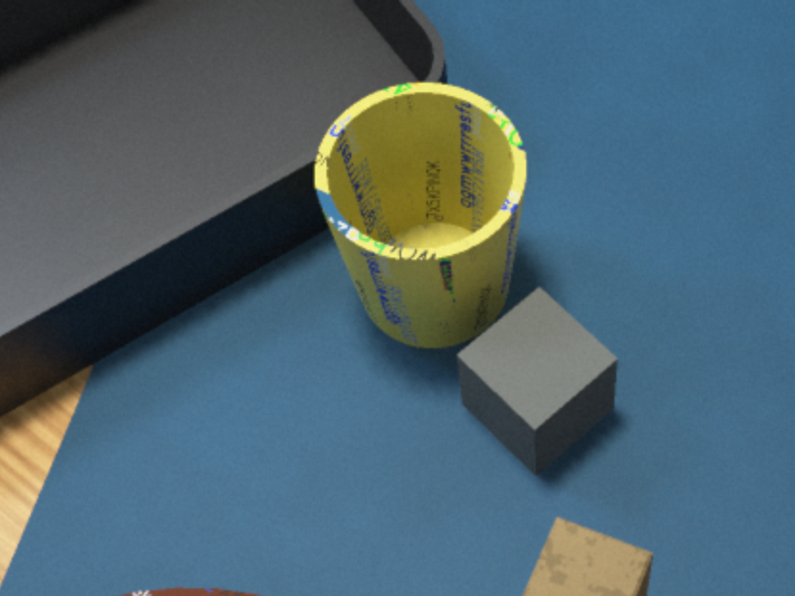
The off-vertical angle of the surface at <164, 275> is 0 deg.
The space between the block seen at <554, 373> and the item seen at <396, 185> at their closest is 1.0 centimetres.
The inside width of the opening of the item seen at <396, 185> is 4.9 centimetres.
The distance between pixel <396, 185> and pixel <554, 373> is 7.9 centimetres.
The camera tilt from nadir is 30 deg.
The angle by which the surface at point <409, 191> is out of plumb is 6 deg.
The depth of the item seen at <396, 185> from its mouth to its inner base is 5.7 centimetres.
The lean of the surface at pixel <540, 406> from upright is 89 deg.
